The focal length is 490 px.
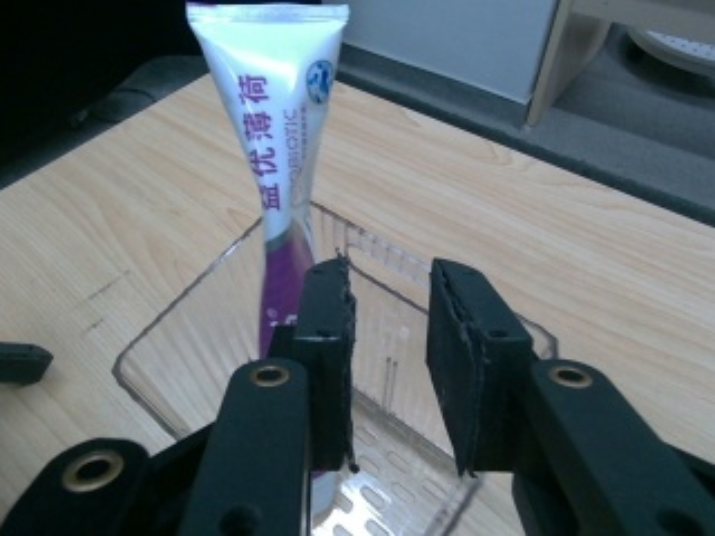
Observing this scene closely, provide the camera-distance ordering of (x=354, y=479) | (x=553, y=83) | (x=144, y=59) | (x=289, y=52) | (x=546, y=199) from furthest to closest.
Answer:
(x=144, y=59) > (x=553, y=83) > (x=546, y=199) > (x=354, y=479) > (x=289, y=52)

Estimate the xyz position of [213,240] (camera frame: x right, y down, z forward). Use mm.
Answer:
(-98, -19, 327)

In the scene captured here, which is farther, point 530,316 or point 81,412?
point 530,316

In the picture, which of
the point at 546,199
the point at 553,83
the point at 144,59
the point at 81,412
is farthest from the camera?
the point at 144,59

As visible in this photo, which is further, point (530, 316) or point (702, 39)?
point (702, 39)

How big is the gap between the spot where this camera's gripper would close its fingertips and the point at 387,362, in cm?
11.4

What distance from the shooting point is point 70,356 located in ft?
0.900

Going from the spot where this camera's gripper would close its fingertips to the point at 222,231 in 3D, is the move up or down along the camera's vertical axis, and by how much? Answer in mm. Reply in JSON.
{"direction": "up", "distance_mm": 32}

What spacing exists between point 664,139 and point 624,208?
4.103 feet

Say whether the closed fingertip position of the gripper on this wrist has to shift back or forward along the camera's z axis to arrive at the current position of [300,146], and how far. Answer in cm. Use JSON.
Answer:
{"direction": "forward", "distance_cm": 3.1}

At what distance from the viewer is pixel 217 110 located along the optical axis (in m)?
0.428

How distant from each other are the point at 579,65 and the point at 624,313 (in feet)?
4.954

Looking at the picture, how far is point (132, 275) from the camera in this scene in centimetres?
30.9

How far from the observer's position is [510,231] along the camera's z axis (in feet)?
1.085

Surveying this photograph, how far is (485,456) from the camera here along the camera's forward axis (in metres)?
0.078

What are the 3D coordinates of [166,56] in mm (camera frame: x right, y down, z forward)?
(-663, -732, 1661)

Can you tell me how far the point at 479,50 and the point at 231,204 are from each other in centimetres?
122.1

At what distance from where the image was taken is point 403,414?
0.808 ft

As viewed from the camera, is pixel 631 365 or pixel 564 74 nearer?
pixel 631 365

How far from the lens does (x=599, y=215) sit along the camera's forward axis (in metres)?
0.338

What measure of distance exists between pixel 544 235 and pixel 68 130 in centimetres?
155.5

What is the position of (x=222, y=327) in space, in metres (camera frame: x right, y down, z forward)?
(-0.052, 0.023, 0.187)

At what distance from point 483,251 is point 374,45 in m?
1.398

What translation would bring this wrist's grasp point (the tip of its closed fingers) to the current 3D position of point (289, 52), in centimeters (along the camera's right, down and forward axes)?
(-2.6, -6.7, 2.3)

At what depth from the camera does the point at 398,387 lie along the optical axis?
0.229 metres

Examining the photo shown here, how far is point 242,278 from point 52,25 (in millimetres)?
1445

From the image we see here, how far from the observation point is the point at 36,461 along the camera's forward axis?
23.9cm
